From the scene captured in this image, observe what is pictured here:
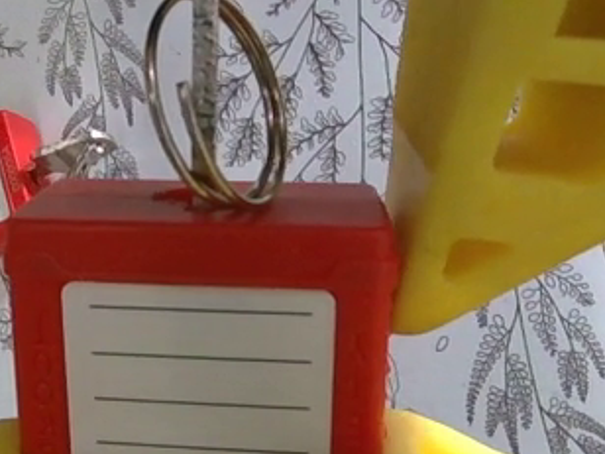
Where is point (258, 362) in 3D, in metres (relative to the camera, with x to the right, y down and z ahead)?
(-0.004, 0.013, 0.075)

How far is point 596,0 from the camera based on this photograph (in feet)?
0.200

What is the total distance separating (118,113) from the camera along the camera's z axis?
0.234 meters

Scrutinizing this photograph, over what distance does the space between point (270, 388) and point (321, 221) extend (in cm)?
1.7

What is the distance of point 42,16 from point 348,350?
0.674 ft

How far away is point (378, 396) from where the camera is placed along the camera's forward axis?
76mm

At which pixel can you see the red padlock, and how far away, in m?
(199, 397), 0.076 m

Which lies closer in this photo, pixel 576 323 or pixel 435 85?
pixel 435 85

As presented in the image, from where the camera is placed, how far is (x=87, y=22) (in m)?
0.239

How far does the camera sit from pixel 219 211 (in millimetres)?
76

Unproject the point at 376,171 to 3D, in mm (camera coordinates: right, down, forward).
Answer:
(20, -16, 222)

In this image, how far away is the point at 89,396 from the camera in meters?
0.076

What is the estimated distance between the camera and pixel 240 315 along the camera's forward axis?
0.074 metres

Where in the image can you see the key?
[203, 24]

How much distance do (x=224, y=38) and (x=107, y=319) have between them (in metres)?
0.172

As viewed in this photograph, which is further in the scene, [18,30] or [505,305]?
[18,30]

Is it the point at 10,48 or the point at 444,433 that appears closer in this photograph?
the point at 444,433

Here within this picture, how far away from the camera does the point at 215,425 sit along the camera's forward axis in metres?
0.077
